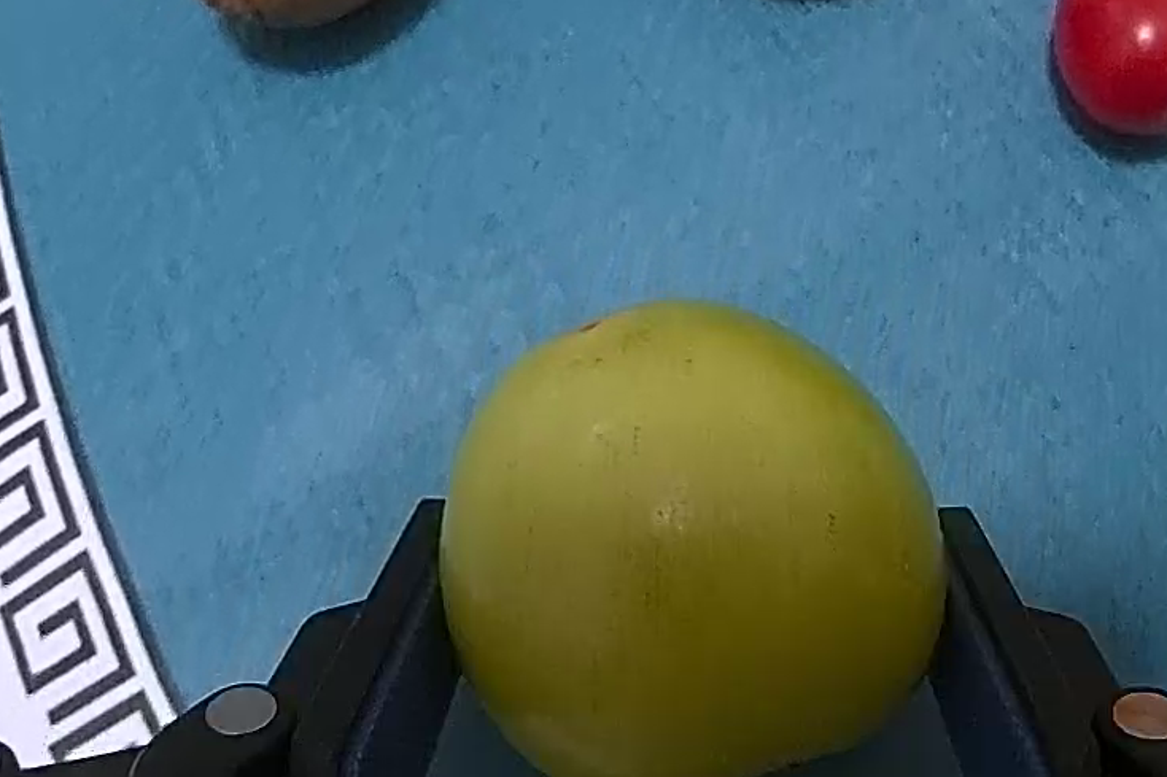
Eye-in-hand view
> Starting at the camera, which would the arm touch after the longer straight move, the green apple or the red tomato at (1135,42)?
the red tomato
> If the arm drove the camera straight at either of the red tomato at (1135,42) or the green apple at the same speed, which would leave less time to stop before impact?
the green apple
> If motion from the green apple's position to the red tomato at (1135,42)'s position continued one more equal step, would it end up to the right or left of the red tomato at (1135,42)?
right
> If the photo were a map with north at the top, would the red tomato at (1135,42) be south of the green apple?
no
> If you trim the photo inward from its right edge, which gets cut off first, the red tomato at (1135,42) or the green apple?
the red tomato
